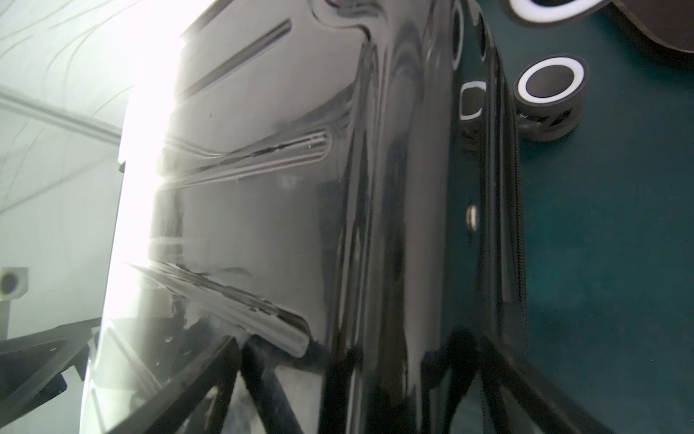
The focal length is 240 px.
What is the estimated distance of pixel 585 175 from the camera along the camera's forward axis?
223 millimetres

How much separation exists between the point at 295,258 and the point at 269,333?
0.095 ft

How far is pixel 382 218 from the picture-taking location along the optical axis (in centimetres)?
7.7

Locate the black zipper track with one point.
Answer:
(520, 233)

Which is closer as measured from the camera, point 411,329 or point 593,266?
point 411,329

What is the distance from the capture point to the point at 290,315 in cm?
9.0

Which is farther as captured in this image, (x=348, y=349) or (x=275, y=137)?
(x=275, y=137)

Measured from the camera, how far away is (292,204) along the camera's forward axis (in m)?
0.098

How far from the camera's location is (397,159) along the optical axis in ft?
0.259

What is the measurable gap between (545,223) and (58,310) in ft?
2.946

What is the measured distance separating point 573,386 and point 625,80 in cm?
25.7

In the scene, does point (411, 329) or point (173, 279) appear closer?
point (411, 329)

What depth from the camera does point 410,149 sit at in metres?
0.080

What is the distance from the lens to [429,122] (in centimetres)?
8.2

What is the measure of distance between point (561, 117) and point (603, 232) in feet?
0.333

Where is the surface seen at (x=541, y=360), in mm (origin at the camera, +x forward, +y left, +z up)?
(214, -171, -119)

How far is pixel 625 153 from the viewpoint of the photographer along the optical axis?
21.1cm

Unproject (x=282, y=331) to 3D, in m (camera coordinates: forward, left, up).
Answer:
(0.090, 0.024, -0.040)
